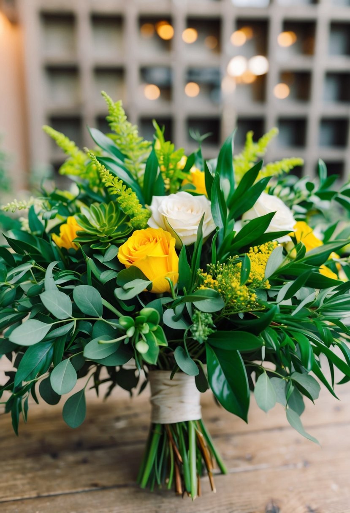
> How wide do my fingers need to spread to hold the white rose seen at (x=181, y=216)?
~2.8 in
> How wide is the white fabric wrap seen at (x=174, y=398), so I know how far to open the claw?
~2.5 in
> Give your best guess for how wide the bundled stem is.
~3.7 in
